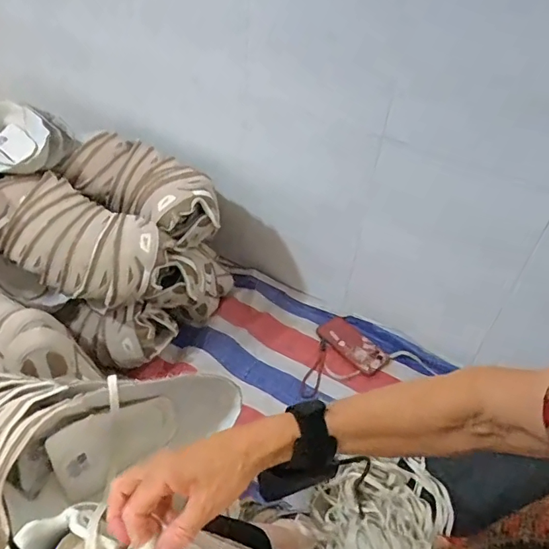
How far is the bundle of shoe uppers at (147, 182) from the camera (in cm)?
93.3
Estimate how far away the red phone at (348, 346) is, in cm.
102.8
